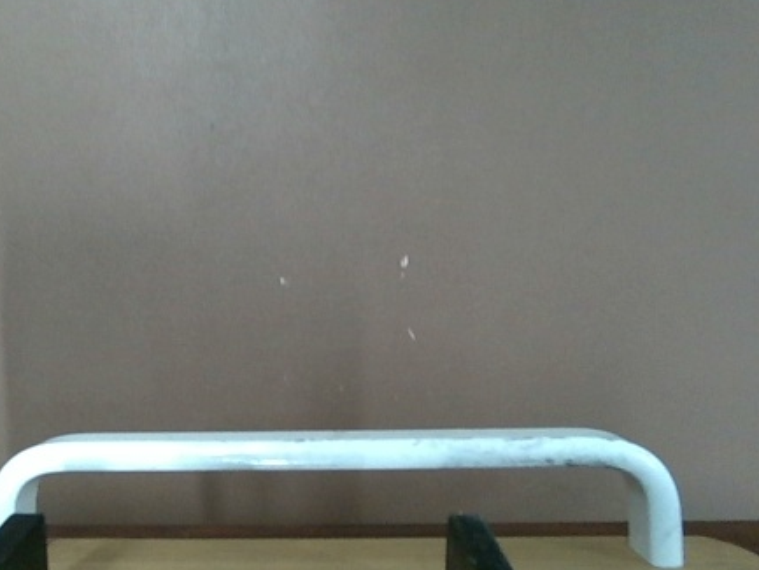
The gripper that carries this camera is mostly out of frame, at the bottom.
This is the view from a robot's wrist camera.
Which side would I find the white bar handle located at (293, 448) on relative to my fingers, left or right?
right
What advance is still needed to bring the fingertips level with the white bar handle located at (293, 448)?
approx. 0.7 in
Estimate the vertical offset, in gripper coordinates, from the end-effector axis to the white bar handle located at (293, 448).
up 0.8 in
